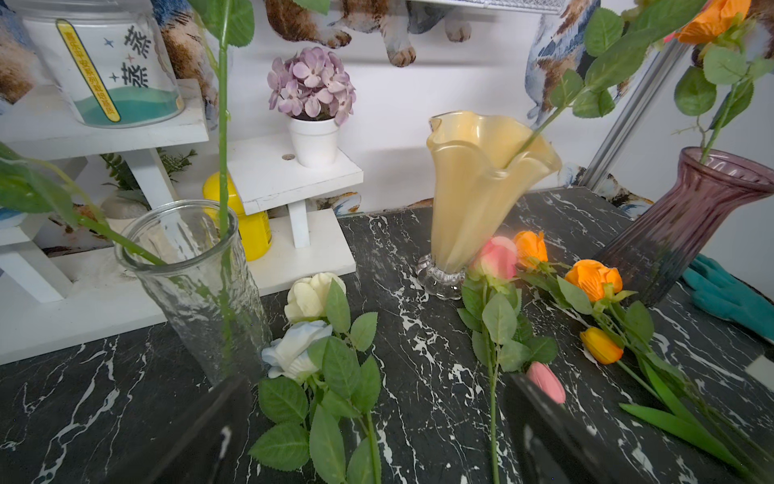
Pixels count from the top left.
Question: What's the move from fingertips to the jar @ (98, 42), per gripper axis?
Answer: Left: 20.4 cm, up: 11.7 cm, forward: 17.2 cm

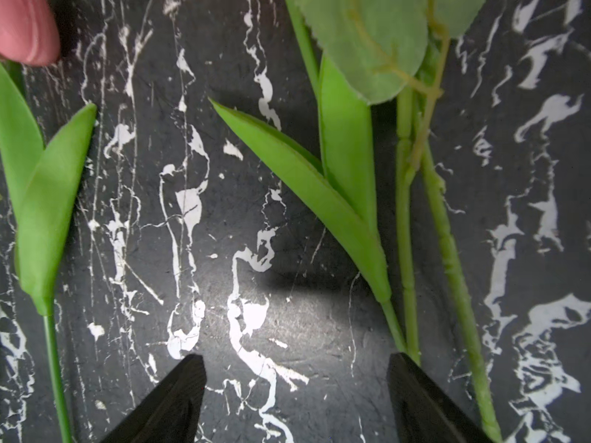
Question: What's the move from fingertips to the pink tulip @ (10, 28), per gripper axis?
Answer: Left: 12.2 cm, up: 11.0 cm, forward: 6.1 cm

